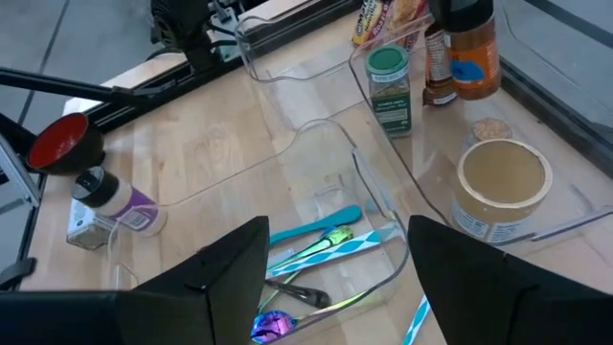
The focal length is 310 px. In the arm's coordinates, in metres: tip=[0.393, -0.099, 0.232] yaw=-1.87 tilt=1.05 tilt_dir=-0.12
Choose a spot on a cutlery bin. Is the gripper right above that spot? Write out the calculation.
Cutlery bin: at (378, 216)
Going straight down, the gripper lands at: (394, 341)
Error right in the picture ≈ 0.004 m
Error up in the picture ≈ 0.126 m
Picture right, in the arm's axes = (cos(yaw), sin(yaw)) = (cos(-1.87), sin(-1.87)) = (-0.295, -0.956)
Picture up, in the arm's axes = (-sin(yaw), cos(yaw)) = (0.956, -0.295)
Move = error right × picture right + error up × picture up = 0.004 × (-0.295, -0.956) + 0.126 × (0.956, -0.295) = (0.119, -0.041) m
New position = tip + move = (0.393, -0.099) + (0.119, -0.041) = (0.512, -0.140) m
Length of the move = √(0.119² + (-0.041)²) = 0.126 m
Lined up (within 0.02 m)? 0.126 ≥ 0.02, so no
